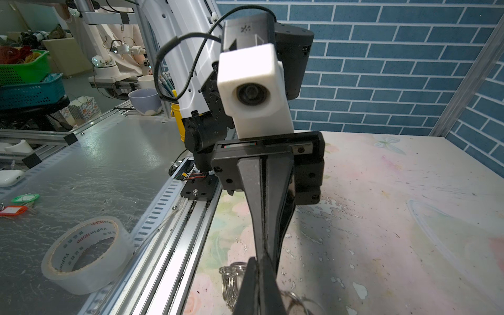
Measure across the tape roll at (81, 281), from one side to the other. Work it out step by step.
Actual size ≈ 10.1 cm
Edges: (68, 230), (108, 283)
Size in pixels = √((108 - 68)² + (283 - 230)²) = 66 px
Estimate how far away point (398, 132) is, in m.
0.682
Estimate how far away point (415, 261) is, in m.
0.294
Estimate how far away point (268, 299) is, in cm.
6.6
